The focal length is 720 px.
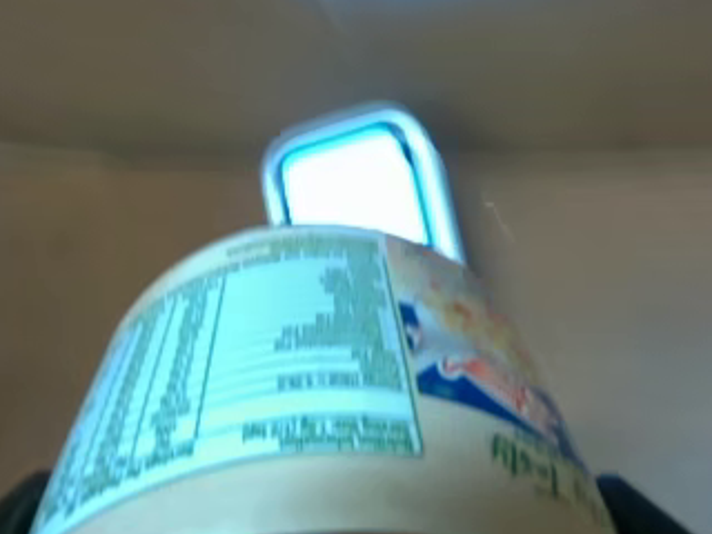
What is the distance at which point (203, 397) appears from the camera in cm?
7.7

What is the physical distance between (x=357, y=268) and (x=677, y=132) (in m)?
0.339

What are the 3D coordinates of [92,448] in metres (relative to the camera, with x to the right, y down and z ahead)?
(-0.029, 0.020, 0.080)

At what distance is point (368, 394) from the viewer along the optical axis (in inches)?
2.93

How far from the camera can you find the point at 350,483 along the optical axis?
0.216ft

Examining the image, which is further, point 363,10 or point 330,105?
point 330,105

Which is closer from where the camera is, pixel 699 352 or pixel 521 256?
pixel 699 352

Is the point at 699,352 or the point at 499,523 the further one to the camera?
the point at 699,352

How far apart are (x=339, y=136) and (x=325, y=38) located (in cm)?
6.0

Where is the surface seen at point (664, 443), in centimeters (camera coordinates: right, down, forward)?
(14.0, 8.0, 33.2)

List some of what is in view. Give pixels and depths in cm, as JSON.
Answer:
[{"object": "jar", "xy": [305, 406], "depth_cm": 7.3}, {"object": "white barcode scanner", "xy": [352, 185], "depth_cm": 36.0}]

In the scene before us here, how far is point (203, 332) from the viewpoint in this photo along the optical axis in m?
0.086

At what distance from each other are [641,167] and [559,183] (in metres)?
0.044

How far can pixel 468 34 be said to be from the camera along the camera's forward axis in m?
0.353

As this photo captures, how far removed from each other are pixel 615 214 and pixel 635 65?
8.2cm

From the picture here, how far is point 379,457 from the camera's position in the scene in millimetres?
68

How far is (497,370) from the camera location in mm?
85

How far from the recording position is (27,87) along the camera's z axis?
1.711ft
